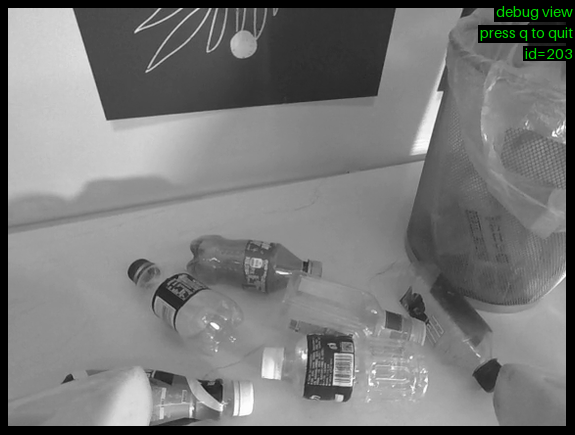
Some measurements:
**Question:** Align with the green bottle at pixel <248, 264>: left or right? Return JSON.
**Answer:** {"answer": "left"}

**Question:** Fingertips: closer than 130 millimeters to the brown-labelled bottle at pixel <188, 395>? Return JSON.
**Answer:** {"answer": false}

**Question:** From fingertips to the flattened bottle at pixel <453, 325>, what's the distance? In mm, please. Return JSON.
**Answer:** {"answer_mm": 372}

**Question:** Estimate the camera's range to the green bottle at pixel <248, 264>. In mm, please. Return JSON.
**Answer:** {"answer_mm": 447}

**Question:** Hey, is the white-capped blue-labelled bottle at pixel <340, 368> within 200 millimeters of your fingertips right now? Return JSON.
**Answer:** {"answer": false}

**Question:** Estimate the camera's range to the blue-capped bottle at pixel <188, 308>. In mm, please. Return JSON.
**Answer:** {"answer_mm": 390}

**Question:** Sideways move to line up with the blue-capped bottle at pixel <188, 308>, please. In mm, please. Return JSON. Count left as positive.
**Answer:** {"left_mm": 133}

